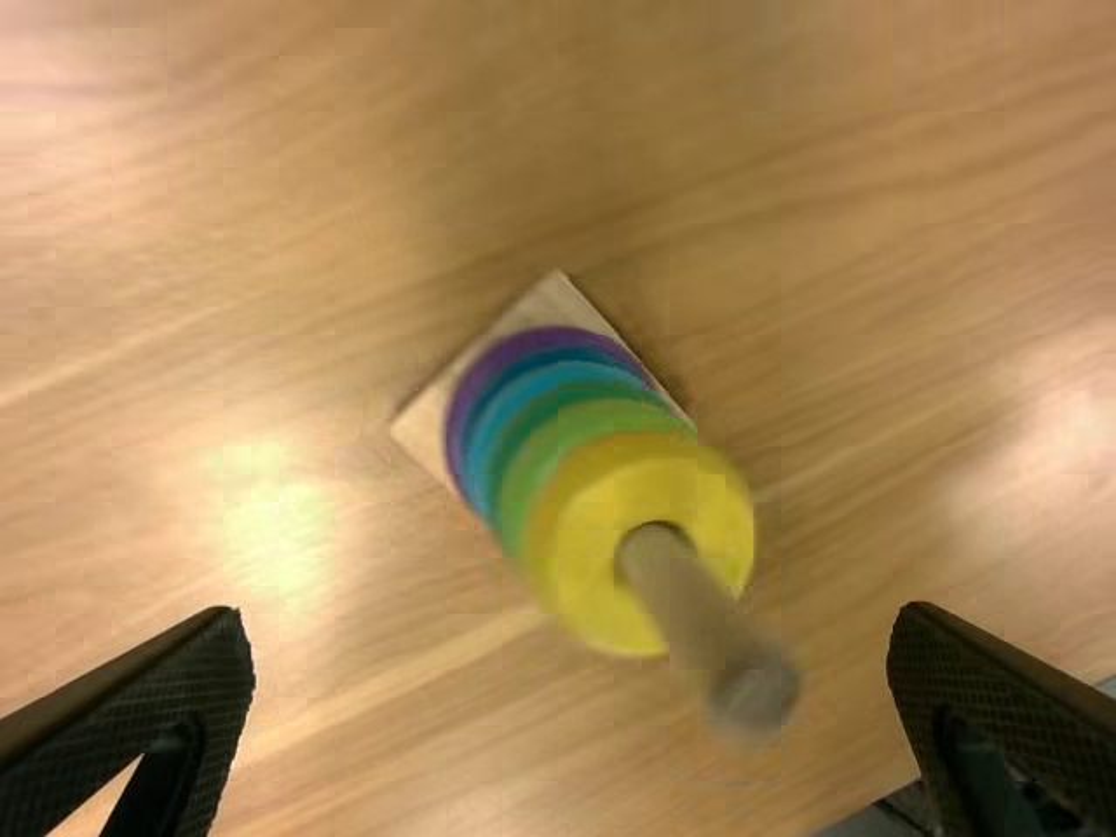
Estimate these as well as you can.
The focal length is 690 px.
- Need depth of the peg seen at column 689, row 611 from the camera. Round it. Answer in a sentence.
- Relative to the camera, the peg seen at column 689, row 611 sits at a depth of 11 centimetres.
